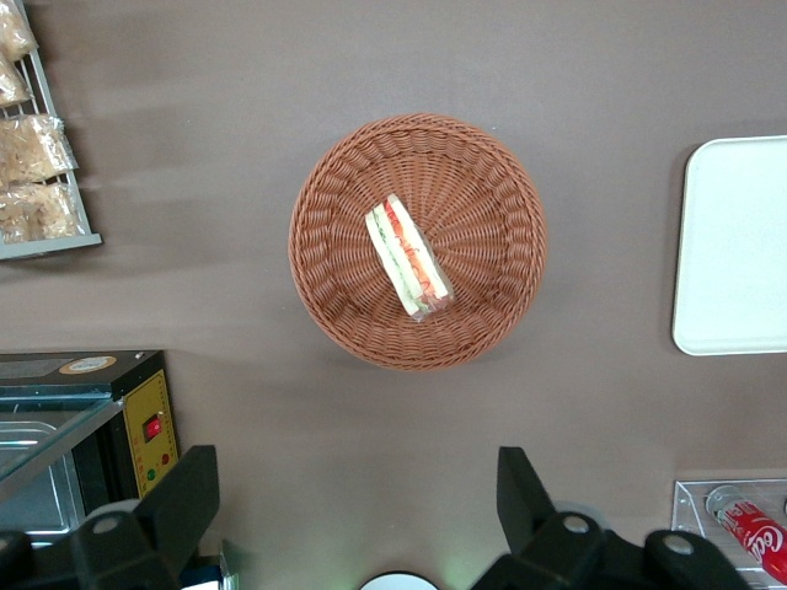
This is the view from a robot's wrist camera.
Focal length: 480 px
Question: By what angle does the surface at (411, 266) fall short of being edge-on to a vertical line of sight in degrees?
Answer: 53

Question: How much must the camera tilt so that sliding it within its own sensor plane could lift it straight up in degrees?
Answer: 77

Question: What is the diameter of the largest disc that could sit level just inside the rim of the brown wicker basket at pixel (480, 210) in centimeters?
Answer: 27

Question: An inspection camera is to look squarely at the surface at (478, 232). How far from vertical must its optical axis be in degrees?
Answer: 1

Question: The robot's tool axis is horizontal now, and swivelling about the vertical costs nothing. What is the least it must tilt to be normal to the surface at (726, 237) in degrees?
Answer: 89

